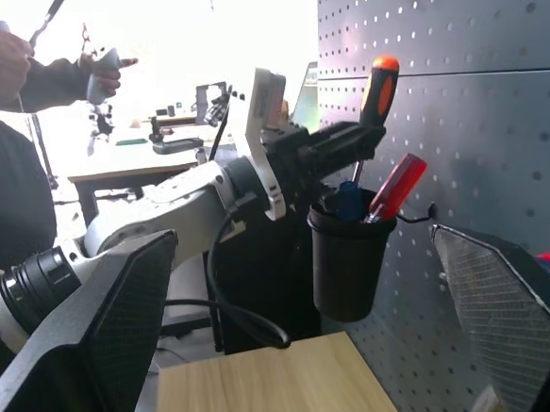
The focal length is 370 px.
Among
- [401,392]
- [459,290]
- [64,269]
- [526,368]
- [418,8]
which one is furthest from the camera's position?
[401,392]

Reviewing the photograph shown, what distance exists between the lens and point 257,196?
0.876ft

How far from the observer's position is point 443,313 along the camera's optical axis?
36.4 centimetres

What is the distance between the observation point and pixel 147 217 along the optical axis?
0.249m

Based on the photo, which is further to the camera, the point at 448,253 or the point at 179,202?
the point at 179,202

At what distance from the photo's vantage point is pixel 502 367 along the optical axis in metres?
0.076

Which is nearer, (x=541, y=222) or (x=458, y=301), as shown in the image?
(x=458, y=301)

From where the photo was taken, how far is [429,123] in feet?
1.137

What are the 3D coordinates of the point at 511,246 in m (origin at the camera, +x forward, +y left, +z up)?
(0.081, -0.052, -0.009)

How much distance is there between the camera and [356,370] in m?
0.535

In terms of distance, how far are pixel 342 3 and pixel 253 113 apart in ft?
1.115

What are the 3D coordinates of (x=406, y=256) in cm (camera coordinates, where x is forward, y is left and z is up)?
(41.7, -14.7, -5.7)

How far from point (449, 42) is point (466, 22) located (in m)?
0.022

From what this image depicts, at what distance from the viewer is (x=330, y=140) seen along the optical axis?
0.299 metres

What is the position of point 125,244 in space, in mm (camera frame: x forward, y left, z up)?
(94, 38, -10)

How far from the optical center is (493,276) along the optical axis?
0.258 ft

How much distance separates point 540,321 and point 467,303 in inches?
0.97

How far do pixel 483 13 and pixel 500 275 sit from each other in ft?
0.878

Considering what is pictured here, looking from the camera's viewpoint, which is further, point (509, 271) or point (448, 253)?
point (448, 253)

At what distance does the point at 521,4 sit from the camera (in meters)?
0.239

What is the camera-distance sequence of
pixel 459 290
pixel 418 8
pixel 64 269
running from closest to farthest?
pixel 459 290 → pixel 64 269 → pixel 418 8

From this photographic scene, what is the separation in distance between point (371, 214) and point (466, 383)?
0.186 m

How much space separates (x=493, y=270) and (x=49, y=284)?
0.831 ft
